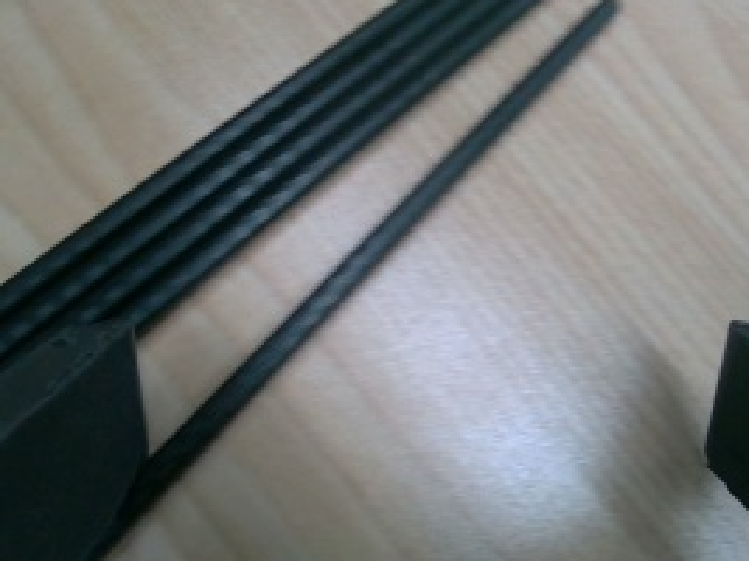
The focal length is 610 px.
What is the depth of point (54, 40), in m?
0.118
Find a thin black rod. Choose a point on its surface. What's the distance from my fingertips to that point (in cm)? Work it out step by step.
Where the fingertips would meet: pixel (417, 343), depth ≈ 11.2 cm
Thin black rod: pixel (183, 450), depth ≈ 9.6 cm
Ahead = object depth - fingertip depth = 9.6 - 11.2 = -1.6 cm
Right of the fingertips ≈ -3.8 cm
Down from the fingertips ≈ 1.6 cm
Straight-line distance = √(ahead² + right² + down²) = √((-1.6)² + (-3.8)² + 1.6²) = 4.4 cm
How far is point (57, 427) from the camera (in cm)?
6.5
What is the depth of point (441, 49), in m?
0.116
